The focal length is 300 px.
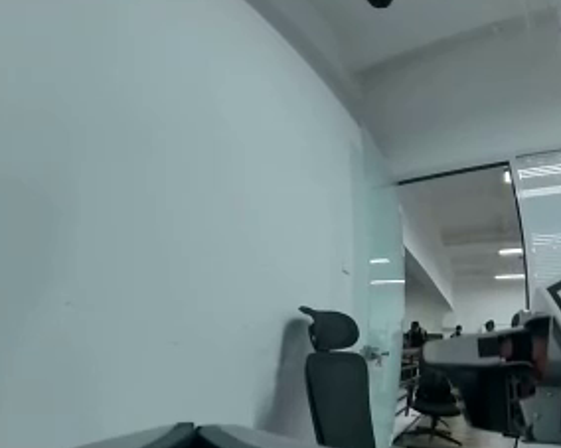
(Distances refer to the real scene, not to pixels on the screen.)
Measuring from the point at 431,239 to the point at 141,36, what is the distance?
5057mm

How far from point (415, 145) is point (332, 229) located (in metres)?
1.614

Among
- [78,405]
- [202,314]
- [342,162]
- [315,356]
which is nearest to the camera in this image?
[78,405]

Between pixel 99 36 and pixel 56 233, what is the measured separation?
561 mm

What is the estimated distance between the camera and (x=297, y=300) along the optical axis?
1.184m

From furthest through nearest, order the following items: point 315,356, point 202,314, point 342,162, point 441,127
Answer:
1. point 441,127
2. point 342,162
3. point 315,356
4. point 202,314

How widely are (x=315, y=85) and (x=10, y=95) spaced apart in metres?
1.542

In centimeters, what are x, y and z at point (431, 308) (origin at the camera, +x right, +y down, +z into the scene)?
(333.3, 169.7, 628.0)

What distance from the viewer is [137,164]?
694mm

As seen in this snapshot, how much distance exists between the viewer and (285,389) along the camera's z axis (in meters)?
1.043

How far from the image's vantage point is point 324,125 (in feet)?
5.600

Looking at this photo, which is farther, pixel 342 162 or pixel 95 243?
pixel 342 162

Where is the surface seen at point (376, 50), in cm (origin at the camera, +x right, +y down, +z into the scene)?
(90.3, -156.0, 265.3)

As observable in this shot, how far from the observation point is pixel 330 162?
65.73 inches

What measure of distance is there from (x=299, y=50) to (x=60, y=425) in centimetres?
252.7

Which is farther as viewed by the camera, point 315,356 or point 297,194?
point 297,194

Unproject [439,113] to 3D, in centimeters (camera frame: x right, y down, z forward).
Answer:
(142.6, -99.9, 265.3)

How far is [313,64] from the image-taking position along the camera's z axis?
91.69 inches

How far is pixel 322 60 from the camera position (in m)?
2.424

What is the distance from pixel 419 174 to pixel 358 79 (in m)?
1.137

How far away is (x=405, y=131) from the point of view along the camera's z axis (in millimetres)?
2735

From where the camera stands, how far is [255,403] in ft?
2.934

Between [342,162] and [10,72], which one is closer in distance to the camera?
[10,72]
